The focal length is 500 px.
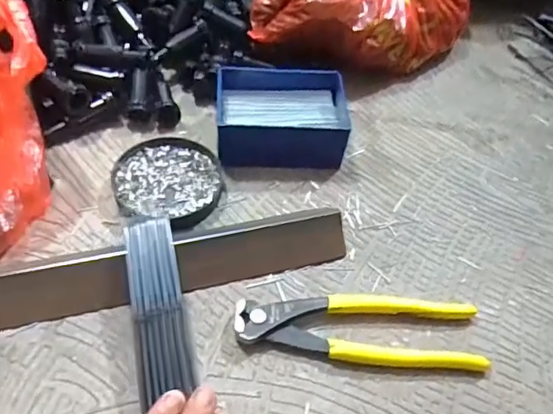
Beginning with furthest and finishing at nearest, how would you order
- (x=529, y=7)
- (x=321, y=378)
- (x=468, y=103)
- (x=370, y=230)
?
1. (x=529, y=7)
2. (x=468, y=103)
3. (x=370, y=230)
4. (x=321, y=378)

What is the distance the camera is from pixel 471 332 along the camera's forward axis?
1.136ft

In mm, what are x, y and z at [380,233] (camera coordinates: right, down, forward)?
(82, 21, 392)

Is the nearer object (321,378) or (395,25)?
(321,378)

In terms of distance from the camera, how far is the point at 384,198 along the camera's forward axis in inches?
16.52

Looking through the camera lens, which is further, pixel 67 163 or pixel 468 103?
pixel 468 103

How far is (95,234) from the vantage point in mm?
367

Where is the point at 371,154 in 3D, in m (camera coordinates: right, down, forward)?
(0.087, -0.048, 0.453)

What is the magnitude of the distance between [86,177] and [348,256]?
0.720ft

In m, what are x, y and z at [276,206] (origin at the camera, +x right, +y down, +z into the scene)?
(0.000, 0.000, 0.400)

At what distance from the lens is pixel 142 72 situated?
0.449m

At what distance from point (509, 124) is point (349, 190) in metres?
0.209

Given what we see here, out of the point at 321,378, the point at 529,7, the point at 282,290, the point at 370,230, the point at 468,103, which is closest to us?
the point at 321,378

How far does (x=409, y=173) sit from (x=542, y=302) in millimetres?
148

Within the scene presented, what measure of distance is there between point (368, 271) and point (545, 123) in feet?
0.934

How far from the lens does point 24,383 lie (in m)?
0.296

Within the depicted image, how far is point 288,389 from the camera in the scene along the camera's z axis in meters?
0.308

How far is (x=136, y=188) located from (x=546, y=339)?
0.323 metres

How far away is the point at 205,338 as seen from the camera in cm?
32.4

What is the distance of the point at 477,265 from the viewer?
1.259 feet

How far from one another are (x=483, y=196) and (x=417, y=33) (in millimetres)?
191

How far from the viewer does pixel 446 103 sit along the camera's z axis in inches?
20.37

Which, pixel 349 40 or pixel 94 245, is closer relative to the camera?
pixel 94 245
